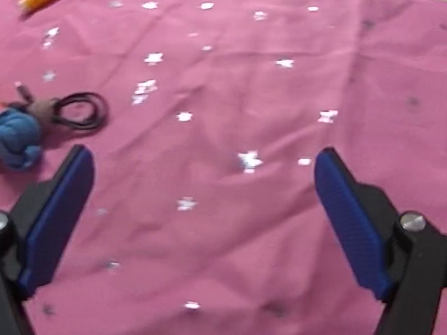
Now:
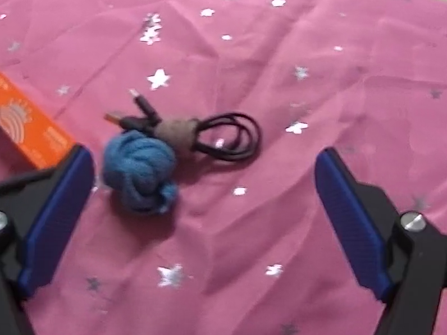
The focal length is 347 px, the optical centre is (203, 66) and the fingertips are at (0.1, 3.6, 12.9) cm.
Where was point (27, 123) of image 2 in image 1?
out of view
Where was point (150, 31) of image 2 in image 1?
[47, 41]
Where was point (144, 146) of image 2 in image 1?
[13, 118]
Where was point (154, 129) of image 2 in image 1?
[29, 108]
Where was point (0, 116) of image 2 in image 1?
out of view
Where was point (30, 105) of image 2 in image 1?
out of view
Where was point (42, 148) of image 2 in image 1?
out of view
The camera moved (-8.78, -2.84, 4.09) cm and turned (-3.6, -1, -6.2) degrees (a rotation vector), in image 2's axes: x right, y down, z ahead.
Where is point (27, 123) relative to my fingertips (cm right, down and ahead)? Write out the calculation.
Match in image 1: out of view, so can't triangulate
Depth ≈ 16.1 cm
Right of the camera ≈ -9.1 cm
Down from the camera ≈ 2.9 cm
From the fingertips = (right, down, depth) - fingertips = (-9.1, 2.9, 16.1) - (0.1, 3.6, 12.9) = (-9.2, -0.7, 3.2) cm
Would closing now pinch that exact spot? no
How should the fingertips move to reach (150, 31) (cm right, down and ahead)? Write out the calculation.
Match in image 1: (47, 41)
Lens distortion: too large to triangulate
Depth ≈ 23.8 cm
Right of the camera = (x - centre x) · depth / focal length = (150 - 203) · 23.8 / 347 = -3.6 cm
Down from the camera = (y - centre y) · depth / focal length = (31 - 66) · 23.8 / 347 = -2.4 cm
From the fingertips = (right, down, depth) - fingertips = (-3.6, -2.4, 23.8) - (0.1, 3.6, 12.9) = (-3.7, -6.0, 10.9) cm
Would closing now pinch that exact spot? no
